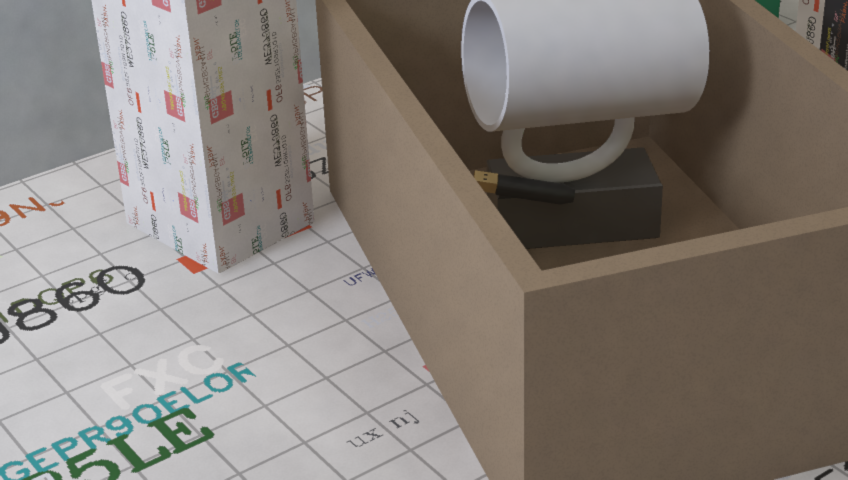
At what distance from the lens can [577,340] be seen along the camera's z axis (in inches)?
22.35

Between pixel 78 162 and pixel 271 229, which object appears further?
pixel 78 162

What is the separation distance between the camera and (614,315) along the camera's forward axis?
567mm

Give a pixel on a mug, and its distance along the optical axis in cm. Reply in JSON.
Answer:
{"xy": [580, 70], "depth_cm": 71.5}

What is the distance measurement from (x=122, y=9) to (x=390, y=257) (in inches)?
6.99

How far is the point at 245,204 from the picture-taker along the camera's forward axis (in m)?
0.783

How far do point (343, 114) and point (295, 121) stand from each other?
26 millimetres

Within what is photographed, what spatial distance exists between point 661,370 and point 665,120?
0.304 metres

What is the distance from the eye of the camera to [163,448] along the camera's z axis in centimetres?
67.0

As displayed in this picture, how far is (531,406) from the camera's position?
57.7 centimetres

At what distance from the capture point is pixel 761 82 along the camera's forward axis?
748mm

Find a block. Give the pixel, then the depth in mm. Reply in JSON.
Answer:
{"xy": [594, 207], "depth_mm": 782}

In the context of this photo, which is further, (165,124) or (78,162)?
(78,162)

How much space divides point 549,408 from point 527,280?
2.20 inches

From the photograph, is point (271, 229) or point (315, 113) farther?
point (315, 113)

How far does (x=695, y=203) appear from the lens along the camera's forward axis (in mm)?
825

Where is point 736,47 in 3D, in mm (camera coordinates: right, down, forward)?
(156, -96, 766)

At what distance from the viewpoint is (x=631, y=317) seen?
57.0 centimetres

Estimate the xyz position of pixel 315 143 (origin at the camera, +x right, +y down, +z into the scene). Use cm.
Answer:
(-6.4, -5.7, 90.4)
